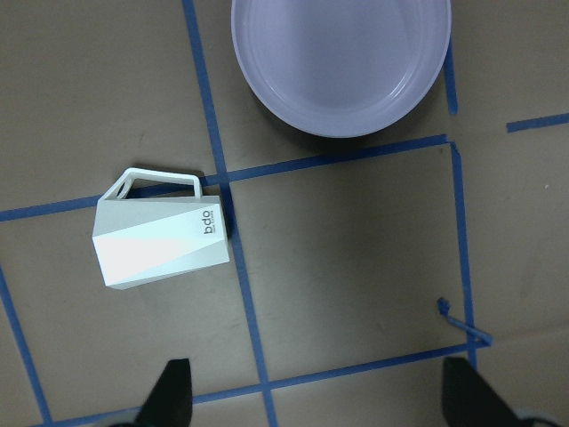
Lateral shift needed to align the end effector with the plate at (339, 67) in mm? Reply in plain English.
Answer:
The lateral offset of the plate from the gripper fingertips is 37 millimetres right.
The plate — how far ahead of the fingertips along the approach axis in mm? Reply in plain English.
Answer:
The approach-axis offset between the TCP and the plate is 250 millimetres.
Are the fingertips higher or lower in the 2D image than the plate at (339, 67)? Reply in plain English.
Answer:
In the 2D image, the fingertips appear lower than the plate at (339, 67).
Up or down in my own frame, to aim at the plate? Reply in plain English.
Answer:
To line up on the plate, the camera view shows the gripper should go up.
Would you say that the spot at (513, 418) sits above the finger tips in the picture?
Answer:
No.
